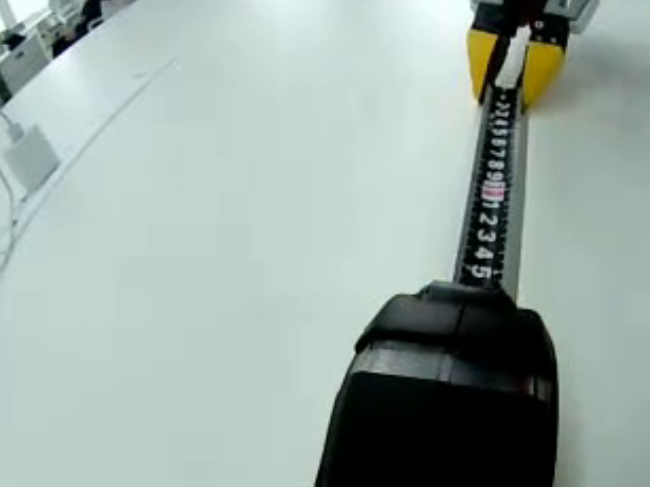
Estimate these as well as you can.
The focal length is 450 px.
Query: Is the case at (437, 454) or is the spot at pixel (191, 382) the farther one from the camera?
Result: The spot at pixel (191, 382), it's more distant.
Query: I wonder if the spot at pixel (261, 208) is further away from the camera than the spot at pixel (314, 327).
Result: yes
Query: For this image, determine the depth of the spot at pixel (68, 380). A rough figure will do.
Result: About 9 inches from the camera.
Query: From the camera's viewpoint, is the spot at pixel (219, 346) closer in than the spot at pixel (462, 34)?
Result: yes
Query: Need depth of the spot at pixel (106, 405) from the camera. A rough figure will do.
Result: 8 inches, roughly.
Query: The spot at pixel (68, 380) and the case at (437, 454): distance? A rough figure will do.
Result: Around 9 inches.
